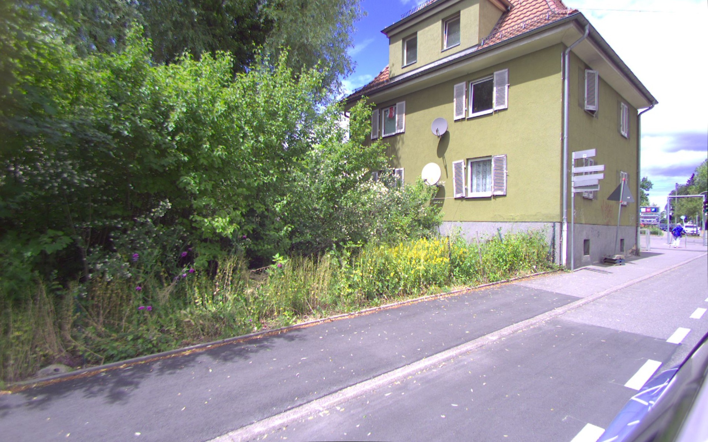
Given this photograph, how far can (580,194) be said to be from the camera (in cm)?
1157

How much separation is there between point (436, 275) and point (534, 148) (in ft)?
21.1

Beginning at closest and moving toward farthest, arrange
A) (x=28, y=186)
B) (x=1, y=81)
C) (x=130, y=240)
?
(x=1, y=81) < (x=28, y=186) < (x=130, y=240)

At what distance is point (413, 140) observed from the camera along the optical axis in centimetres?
1497

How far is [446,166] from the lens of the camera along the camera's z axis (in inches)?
541

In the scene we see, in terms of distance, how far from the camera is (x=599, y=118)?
1281cm

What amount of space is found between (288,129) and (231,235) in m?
2.21

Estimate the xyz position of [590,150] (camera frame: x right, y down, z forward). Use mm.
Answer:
(8012, -2122, 12150)

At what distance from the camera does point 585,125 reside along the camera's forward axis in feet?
38.7

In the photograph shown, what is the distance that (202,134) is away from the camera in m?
5.10

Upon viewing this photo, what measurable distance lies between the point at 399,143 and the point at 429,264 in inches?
354

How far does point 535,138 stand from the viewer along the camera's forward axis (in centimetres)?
1130

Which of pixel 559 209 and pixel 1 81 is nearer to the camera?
pixel 1 81

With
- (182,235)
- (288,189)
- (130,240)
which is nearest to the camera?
(130,240)

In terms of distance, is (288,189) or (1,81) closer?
(1,81)

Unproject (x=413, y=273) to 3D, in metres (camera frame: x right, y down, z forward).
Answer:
(1.21, 1.02, 6.90)

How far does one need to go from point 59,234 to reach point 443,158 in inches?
466

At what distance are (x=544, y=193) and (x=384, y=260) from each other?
22.8ft

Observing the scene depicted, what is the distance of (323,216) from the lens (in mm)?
8292

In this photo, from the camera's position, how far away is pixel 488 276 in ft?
27.5

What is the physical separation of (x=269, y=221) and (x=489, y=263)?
559 centimetres

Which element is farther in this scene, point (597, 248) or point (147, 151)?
point (597, 248)

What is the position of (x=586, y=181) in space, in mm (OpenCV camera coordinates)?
(6685, -960, 10317)
